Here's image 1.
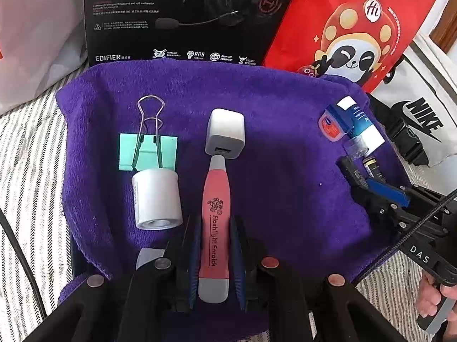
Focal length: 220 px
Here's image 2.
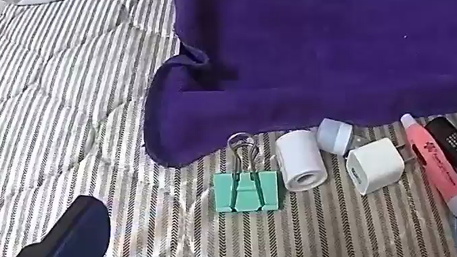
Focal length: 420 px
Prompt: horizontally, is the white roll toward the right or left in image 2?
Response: Right

